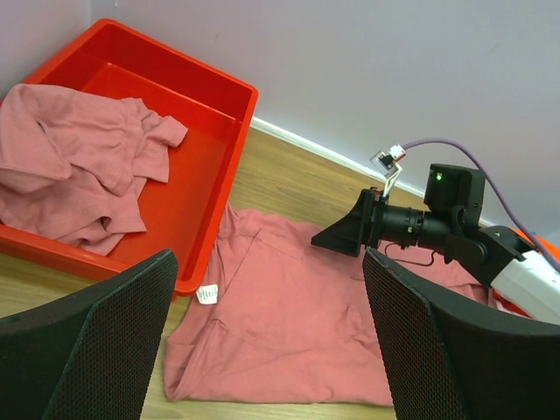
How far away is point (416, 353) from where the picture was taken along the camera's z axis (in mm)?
93

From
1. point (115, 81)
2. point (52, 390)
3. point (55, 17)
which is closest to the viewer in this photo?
point (52, 390)

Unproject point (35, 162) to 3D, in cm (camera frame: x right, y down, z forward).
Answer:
(-25.5, -5.4, 35.0)

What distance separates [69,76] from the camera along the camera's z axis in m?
0.51

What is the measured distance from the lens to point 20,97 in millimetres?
379

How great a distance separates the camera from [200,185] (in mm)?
558

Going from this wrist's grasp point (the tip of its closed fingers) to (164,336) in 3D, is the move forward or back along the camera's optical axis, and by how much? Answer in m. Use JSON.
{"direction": "forward", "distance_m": 0.261}

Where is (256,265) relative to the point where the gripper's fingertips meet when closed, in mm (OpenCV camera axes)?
(-32, 58, 363)

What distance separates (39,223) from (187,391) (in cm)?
24.9

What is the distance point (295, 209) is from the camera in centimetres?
62.1

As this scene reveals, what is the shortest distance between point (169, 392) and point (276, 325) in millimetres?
158

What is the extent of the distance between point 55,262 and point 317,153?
0.53 meters

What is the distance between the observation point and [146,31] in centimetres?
61.7

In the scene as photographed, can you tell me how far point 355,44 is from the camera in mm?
599

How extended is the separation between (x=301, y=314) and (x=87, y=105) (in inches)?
16.83

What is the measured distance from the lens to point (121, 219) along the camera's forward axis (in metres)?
0.45

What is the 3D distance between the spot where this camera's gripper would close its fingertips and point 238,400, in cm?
32.1

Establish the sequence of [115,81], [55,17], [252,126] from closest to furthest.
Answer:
[55,17] → [115,81] → [252,126]

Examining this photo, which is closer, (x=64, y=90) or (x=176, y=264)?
(x=176, y=264)

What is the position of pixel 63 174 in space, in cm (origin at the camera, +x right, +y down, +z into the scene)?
(-23.4, -4.2, 36.3)

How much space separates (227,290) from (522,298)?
1.191 feet

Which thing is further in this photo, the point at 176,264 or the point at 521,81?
the point at 521,81

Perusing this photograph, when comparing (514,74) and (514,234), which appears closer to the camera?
(514,234)

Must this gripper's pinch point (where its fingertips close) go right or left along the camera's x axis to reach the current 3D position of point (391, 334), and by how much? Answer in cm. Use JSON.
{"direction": "right", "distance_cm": 4.3}

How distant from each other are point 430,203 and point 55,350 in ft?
1.58

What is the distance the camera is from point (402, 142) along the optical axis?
748 millimetres

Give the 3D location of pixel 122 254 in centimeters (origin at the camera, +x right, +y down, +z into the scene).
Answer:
(-20.5, 5.1, 43.9)
